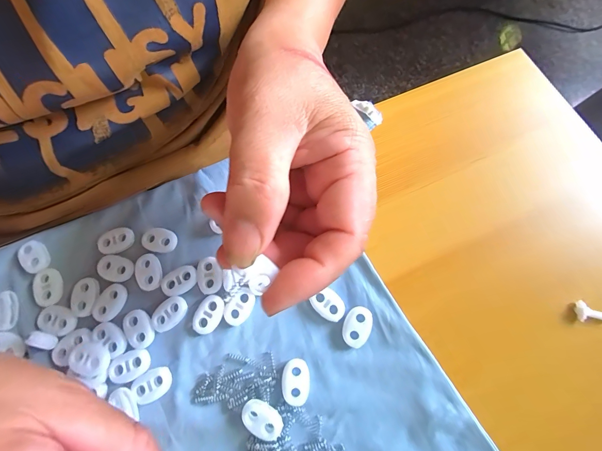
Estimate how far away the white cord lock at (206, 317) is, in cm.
19.1
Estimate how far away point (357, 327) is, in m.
0.186
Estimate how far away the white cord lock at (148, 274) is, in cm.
19.8
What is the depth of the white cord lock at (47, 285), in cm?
19.6
